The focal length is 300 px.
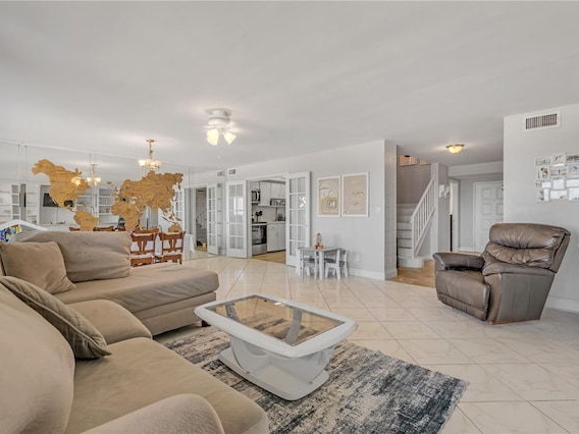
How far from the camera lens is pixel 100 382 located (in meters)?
1.19

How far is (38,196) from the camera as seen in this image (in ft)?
24.7

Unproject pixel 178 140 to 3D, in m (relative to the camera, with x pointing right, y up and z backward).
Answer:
(-1.85, 1.29, -5.00)

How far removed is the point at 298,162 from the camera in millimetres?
6429

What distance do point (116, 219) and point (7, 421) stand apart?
34.3ft

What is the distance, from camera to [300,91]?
3.02 meters

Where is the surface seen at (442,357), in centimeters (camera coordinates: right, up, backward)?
(122, -112, -239)

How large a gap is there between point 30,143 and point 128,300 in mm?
4553

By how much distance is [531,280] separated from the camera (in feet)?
9.70

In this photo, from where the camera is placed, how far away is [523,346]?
2.56m

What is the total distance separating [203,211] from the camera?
1073 centimetres

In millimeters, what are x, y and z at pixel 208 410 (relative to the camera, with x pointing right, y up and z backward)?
(-211, -502, -778)

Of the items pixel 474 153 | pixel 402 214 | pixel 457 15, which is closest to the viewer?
pixel 457 15

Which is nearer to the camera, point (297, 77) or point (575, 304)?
point (297, 77)

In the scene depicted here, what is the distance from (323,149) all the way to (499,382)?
4.52 m

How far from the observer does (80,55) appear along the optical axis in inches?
92.4

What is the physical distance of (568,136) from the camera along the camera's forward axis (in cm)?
346

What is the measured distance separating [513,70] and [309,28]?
1.91 m

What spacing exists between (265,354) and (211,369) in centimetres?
42

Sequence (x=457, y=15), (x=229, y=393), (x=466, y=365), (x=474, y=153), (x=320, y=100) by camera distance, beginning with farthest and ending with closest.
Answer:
(x=474, y=153) > (x=320, y=100) > (x=466, y=365) > (x=457, y=15) > (x=229, y=393)

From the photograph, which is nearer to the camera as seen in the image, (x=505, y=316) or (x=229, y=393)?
(x=229, y=393)

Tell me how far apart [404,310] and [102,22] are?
3.84 m

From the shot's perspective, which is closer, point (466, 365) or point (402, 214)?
point (466, 365)
